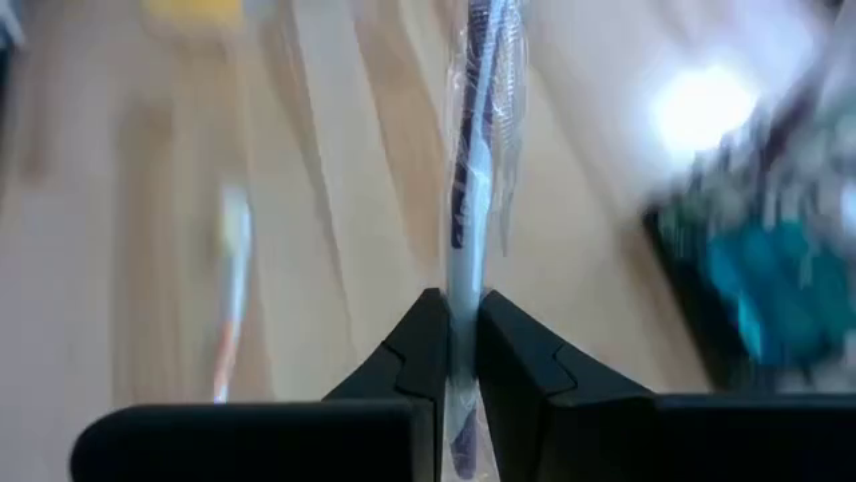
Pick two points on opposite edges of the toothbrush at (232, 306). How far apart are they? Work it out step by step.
Real size ≈ 11.5 cm
Endpoints: (229, 385), (237, 187)
Apparent size = sqrt((237 - 229)^2 + (385 - 187)^2) = 198 px
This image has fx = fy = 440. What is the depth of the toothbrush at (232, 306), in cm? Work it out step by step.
Distance from the camera = focal length * real size / apparent size = 440 * 11.5 / 198 = 25.6 cm
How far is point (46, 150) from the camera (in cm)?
25.9
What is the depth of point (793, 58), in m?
0.388
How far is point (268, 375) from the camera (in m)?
0.224
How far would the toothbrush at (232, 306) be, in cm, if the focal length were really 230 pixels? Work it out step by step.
Distance from the camera = focal length * real size / apparent size = 230 * 11.5 / 198 = 13.4 cm
